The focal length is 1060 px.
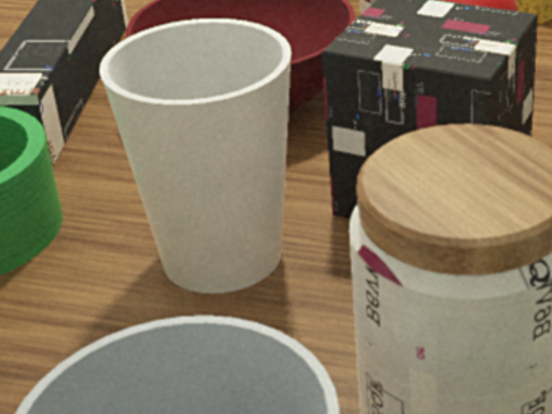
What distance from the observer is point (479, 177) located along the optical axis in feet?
1.17

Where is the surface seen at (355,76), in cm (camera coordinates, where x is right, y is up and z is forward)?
(3.7, 6.1, 49.5)

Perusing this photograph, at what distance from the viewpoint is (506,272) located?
33.7 centimetres

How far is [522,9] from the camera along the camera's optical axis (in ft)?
2.38

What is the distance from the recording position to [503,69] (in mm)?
475

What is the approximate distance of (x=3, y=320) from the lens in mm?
504

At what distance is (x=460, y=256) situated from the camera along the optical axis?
0.33 meters

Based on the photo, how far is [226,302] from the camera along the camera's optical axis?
50.0 cm

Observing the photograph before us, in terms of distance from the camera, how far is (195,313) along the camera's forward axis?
1.626ft

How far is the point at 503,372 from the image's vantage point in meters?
0.35
